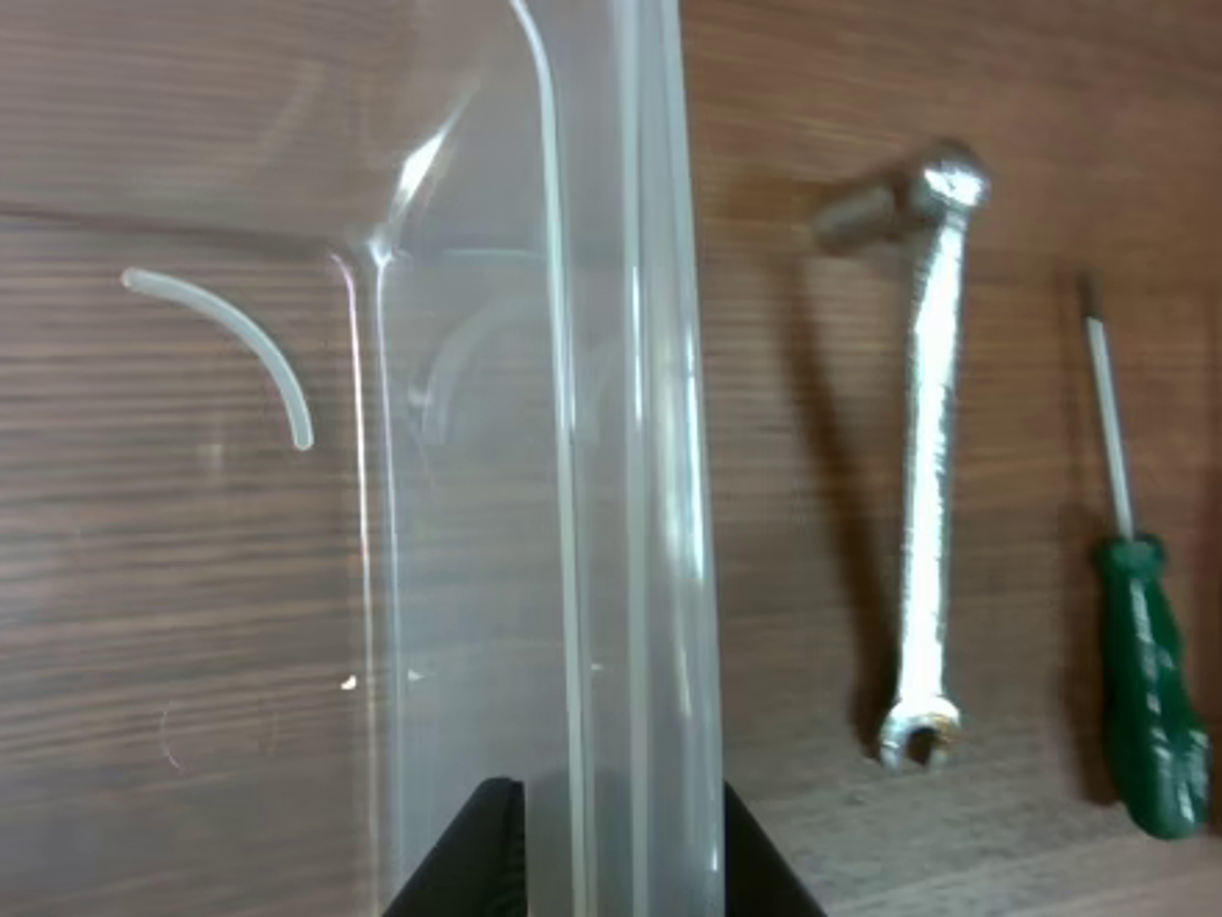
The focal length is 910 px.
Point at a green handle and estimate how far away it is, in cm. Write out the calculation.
Position in the image: (1159, 751)
Edge pixels: (1108, 544), (1179, 838)
Apparent size = sqrt((1179 - 1108)**2 + (838 - 544)**2) = 302 px
True size ~ 7.0 cm
Depth = focal length * true size / apparent size = 910 * 7.0 / 302 = 21.1 cm
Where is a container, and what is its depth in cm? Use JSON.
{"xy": [215, 462], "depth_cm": 14.8}
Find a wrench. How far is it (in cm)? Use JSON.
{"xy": [906, 209], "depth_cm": 17.2}
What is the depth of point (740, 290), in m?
0.186
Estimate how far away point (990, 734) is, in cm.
21.1
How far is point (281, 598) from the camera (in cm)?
15.2
